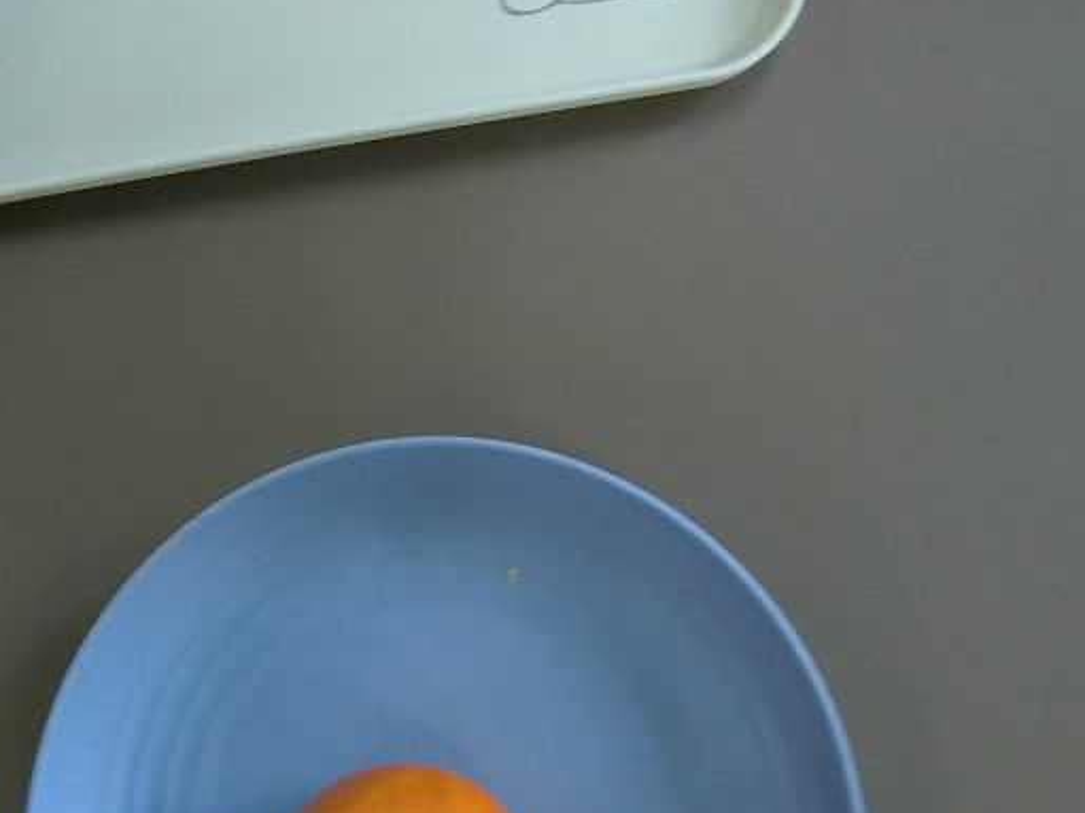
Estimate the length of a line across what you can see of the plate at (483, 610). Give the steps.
Physical size ~ 20.9 cm
Opposite edges: (62, 688), (824, 688)
Size in the image = 824 - 62 = 762 px
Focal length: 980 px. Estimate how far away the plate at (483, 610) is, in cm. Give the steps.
Depth = focal length * physical size / size in the image = 980 * 20.9 / 762 = 26.9 cm
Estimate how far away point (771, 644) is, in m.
0.269
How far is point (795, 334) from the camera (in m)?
0.297
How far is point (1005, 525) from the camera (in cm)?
28.7
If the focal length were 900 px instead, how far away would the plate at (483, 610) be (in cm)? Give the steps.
Depth = focal length * physical size / size in the image = 900 * 20.9 / 762 = 24.7 cm
